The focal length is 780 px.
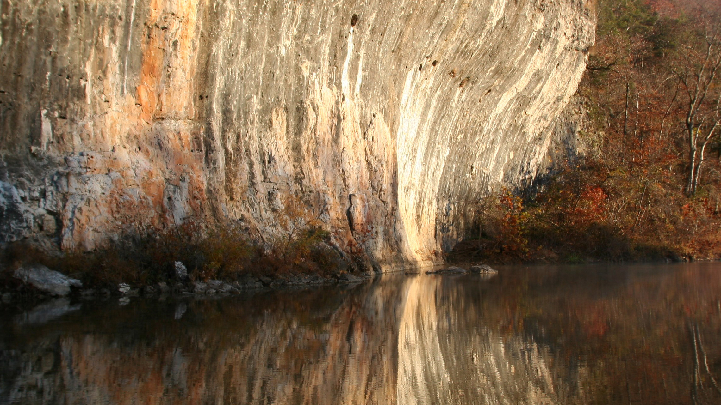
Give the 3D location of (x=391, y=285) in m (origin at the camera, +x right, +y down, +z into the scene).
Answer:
(0.67, 1.78, 16.91)

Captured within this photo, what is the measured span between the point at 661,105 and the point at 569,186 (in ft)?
27.6

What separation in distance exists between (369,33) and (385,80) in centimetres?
164

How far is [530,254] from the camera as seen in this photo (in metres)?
27.5

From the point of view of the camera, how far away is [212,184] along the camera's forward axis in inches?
634

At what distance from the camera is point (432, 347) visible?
8.64 m

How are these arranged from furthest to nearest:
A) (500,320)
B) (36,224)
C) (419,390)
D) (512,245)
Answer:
(512,245) > (36,224) > (500,320) > (419,390)

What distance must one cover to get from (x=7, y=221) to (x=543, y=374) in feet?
30.7

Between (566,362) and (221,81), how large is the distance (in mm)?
10740

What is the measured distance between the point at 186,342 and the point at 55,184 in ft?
20.2

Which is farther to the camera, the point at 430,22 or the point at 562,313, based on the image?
the point at 430,22

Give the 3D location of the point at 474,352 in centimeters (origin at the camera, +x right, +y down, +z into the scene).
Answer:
(119, 157, 826)

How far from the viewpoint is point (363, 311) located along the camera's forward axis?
11.9 meters

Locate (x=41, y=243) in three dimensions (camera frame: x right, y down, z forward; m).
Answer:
(-5.29, 0.67, 13.18)

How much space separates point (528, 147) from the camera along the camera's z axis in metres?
31.0

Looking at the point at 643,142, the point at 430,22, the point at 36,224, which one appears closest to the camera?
the point at 36,224

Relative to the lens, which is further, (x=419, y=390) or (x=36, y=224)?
(x=36, y=224)

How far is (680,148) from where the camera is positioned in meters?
37.4

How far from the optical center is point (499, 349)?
8.39 metres

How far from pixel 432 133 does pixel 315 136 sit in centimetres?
679

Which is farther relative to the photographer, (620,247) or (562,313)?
(620,247)

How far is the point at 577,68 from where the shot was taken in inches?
1213

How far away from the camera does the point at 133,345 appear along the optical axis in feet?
27.3
